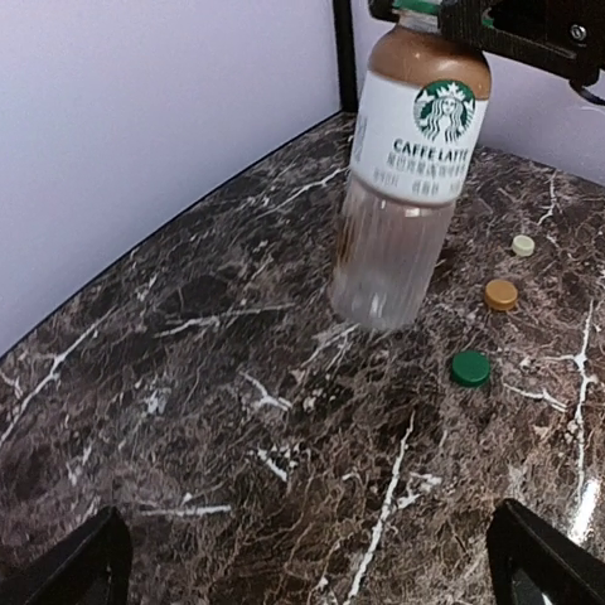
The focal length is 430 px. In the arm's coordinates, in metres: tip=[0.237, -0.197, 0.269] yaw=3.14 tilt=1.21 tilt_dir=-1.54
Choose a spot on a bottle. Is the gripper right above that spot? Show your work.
Bottle: pixel (427, 82)
Where the gripper would land: below the image
Offset right in the image ≈ 0.051 m
Offset up in the image ≈ 0.122 m
Image right, in the arm's axes = (cos(yaw), sin(yaw)) = (cos(3.14), sin(3.14)) = (-1.000, 0.002)
Image up, in the arm's axes = (-sin(yaw), cos(yaw)) = (-0.002, -1.000)
Move = offset right · image right + offset up · image up = 0.051 · (-1.000, 0.002) + 0.122 · (-0.002, -1.000) = (-0.051, -0.122) m
Goal = tip + move = (0.237, -0.197) + (-0.051, -0.122) = (0.186, -0.319) m
Distance to move = √((-0.051)² + (-0.122)²) = 0.132 m
Lined up (within 0.02 m)? 0.132 ≥ 0.02, so no
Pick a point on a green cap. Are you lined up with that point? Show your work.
Green cap: pixel (469, 364)
Where the gripper would land: below the image
Offset right in the image ≈ 0.136 m
Offset up in the image ≈ 0.211 m
Image right, in the arm's axes = (cos(yaw), sin(yaw)) = (cos(3.14), sin(3.14)) = (-1.000, 0.002)
Image up, in the arm's axes = (-sin(yaw), cos(yaw)) = (-0.002, -1.000)
Move = offset right · image right + offset up · image up = 0.136 · (-1.000, 0.002) + 0.211 · (-0.002, -1.000) = (-0.136, -0.211) m
Goal = tip + move = (0.237, -0.197) + (-0.136, -0.211) = (0.101, -0.408) m
Distance to move = √((-0.136)² + (-0.211)²) = 0.251 m
Lined up (within 0.02 m)? 0.251 ≥ 0.02, so no
